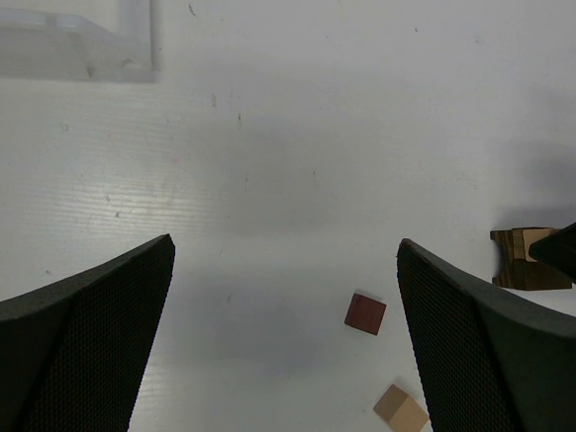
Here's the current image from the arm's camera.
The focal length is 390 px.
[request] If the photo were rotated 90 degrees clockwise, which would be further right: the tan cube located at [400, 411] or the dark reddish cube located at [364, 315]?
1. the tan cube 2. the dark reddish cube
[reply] 2
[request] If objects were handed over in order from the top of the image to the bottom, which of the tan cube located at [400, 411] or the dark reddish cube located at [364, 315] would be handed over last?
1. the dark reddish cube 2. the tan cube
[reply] 2
